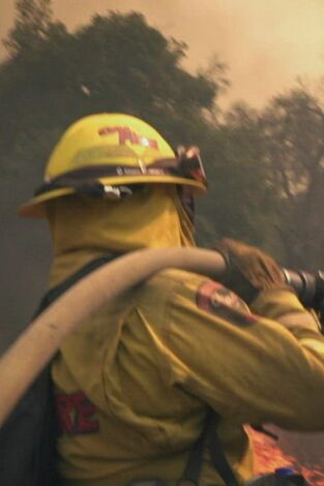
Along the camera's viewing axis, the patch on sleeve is 1.66 m out.
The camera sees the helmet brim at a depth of 1.82 m.
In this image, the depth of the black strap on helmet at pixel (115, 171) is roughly 1.81 m.
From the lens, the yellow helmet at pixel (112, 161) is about 1.82 m away.
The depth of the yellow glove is 1.77 m.
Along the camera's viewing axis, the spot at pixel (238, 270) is 1.78 m out.
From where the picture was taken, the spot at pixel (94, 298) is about 1.62 m away.
